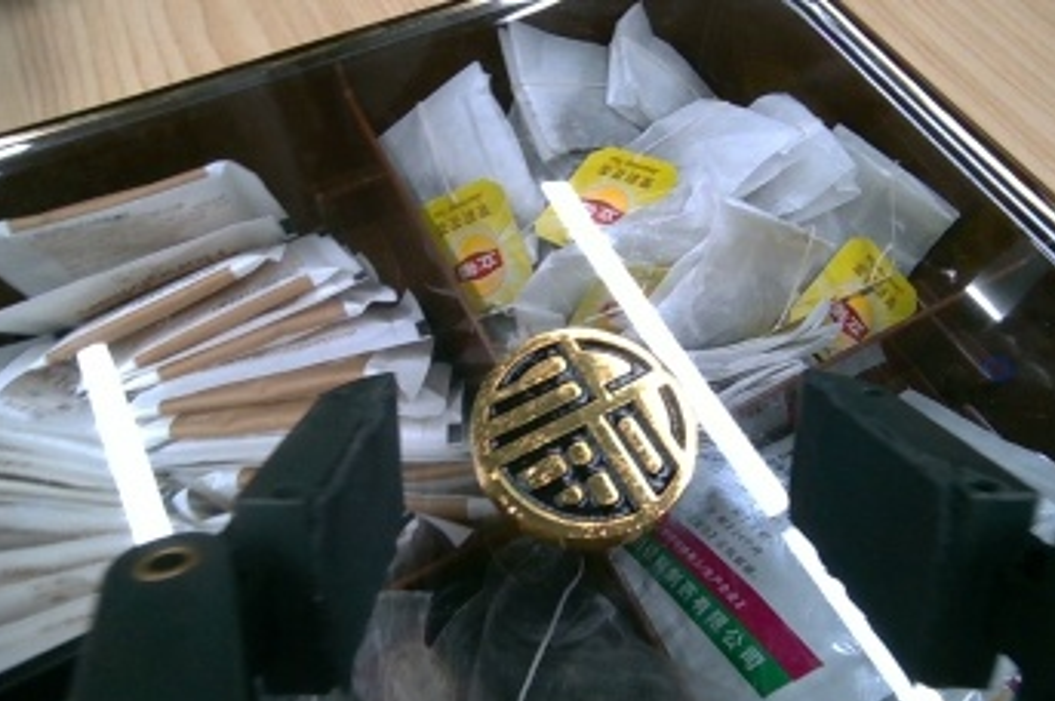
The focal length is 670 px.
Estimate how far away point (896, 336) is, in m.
0.15
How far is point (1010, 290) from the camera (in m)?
0.16
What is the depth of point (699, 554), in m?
0.14
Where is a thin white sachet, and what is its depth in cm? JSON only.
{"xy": [44, 250], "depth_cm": 15.4}
